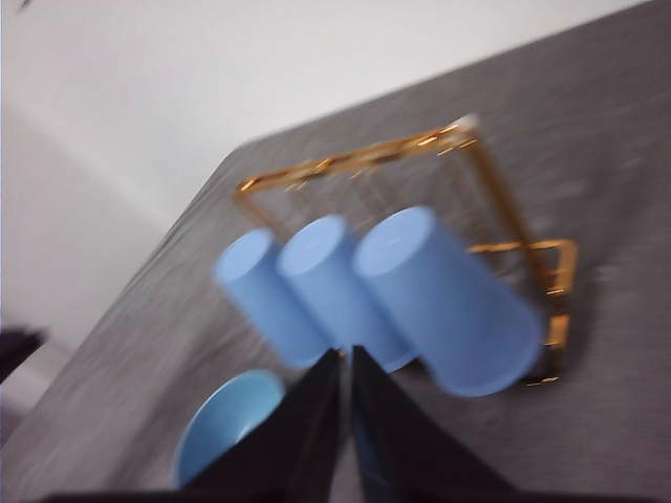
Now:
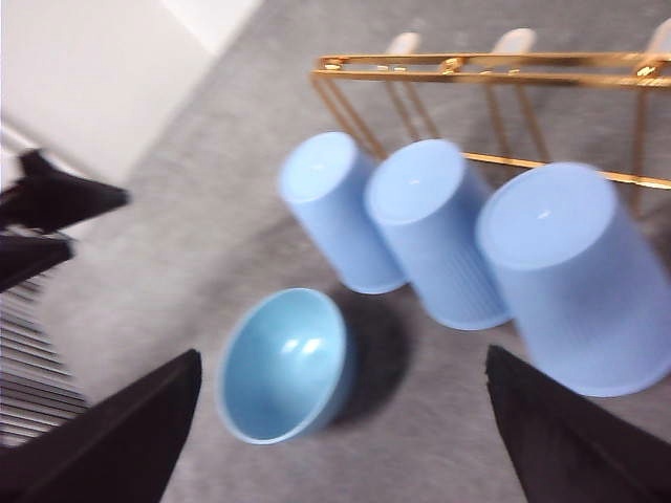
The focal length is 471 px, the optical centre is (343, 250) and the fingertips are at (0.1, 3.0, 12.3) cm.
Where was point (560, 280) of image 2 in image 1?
[407, 274]
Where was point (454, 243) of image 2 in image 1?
[349, 283]
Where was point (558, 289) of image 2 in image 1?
[408, 283]
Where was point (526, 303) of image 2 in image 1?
[397, 305]
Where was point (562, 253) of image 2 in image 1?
[405, 256]
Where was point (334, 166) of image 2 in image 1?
[257, 249]
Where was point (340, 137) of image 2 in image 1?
[260, 231]
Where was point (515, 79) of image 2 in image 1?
[363, 162]
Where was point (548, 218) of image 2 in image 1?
[398, 242]
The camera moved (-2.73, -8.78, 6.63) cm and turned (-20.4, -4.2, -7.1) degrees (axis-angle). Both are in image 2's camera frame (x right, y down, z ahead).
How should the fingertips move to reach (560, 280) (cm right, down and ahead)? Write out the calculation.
Same point in image 1: (407, 274)
Lens distortion: small
With the camera's turn undone = (407, 274) rotated by (20.4, 4.2, 7.1) degrees = (454, 112)
Disparity in y = 112 - 280 = -168 px
Pixels from centre = 112 - 250 = -138 px
Depth = (focal length * move down - pixels from centre * move ahead) / disparity = (471 * (-8.78) - (-138) * 6.63) / (-168) = (-4135.38 - (-914.94)) / (-168) = -3220.44 / (-168) = 19.2 cm
Right of the camera = (x - centre x) * depth / focal length = (560 - 343) * 19.2 / 471 = 8.8 cm
Down from the camera = (y - centre y) * depth / focal length = (280 - 250) * 19.2 / 471 = 1.2 cm
From the fingertips = (right, down, depth) - fingertips = (8.8, 1.2, 19.2) - (0.1, 3.0, 12.3) = (8.7, -1.8, 6.9) cm
Would closing now pinch that exact spot? no
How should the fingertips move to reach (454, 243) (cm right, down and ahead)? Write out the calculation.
Same point in image 1: (349, 283)
Lens distortion: small
With the camera's turn undone = (349, 283) rotated by (20.4, 4.2, 7.1) degrees = (391, 114)
Disparity in y = 114 - 243 = -129 px
Pixels from centre = 114 - 250 = -136 px
Depth = (focal length * move down - pixels from centre * move ahead) / disparity = (471 * (-8.78) - (-136) * 6.63) / (-129) = (-4135.38 - (-901.68)) / (-129) = -3233.7 / (-129) = 25.1 cm
Right of the camera = (x - centre x) * depth / focal length = (454 - 343) * 25.1 / 471 = 5.9 cm
Down from the camera = (y - centre y) * depth / focal length = (243 - 250) * 25.1 / 471 = -0.4 cm
From the fingertips = (right, down, depth) - fingertips = (5.9, -0.4, 25.1) - (0.1, 3.0, 12.3) = (5.8, -3.4, 12.8) cm
Would closing now pinch that exact spot? no
